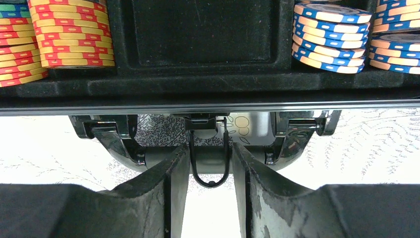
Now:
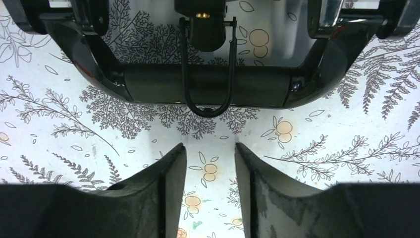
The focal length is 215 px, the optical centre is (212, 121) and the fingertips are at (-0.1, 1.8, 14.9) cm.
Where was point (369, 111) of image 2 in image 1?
[329, 167]
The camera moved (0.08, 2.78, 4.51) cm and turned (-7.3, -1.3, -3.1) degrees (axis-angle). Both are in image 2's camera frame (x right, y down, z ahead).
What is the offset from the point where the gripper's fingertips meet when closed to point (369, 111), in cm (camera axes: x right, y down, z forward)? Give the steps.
In image 1: (329, 167)
Lens distortion: small
Corrected for the turn = (329, 167) rotated by (7.3, 1.3, 3.1) degrees = (331, 146)
Disparity in x = 331 − 369 = -38 px
Pixels from centre = 331 − 212 = 119 px
Depth = (focal length × move right − pixels from centre × move ahead) / disparity = (215 × 0.08 − 119 × 4.51) / (-38) = (17.2 − 536.69) / (-38) = -519.49 / (-38) = 13.7 cm
Right of the camera ≈ 10.2 cm
Down from the camera ≈ -0.6 cm
From the fingertips = (right, down, depth) − fingertips = (10.2, -0.6, 13.7) − (-0.1, 1.8, 14.9) = (10.3, -2.4, -1.2) cm
Between the fingers? no
